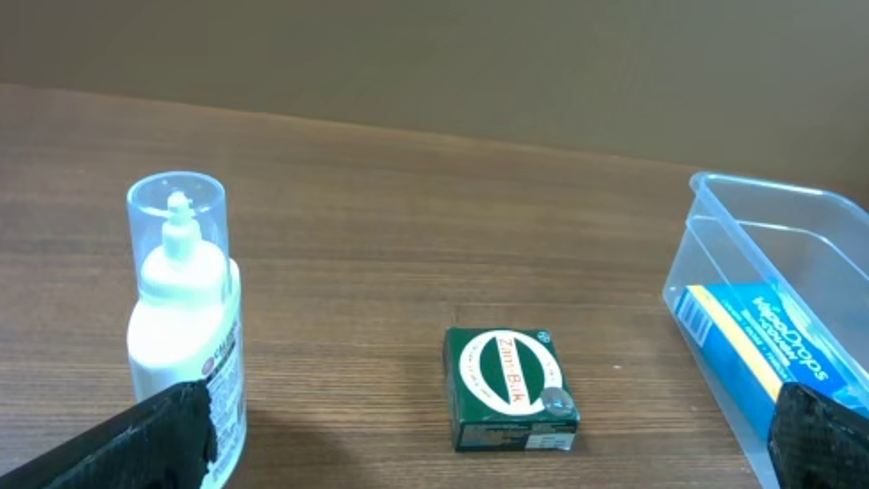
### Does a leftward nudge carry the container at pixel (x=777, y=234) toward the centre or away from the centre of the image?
toward the centre

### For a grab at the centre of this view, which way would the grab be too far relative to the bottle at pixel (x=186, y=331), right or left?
right

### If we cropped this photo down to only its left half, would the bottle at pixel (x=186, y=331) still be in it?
yes

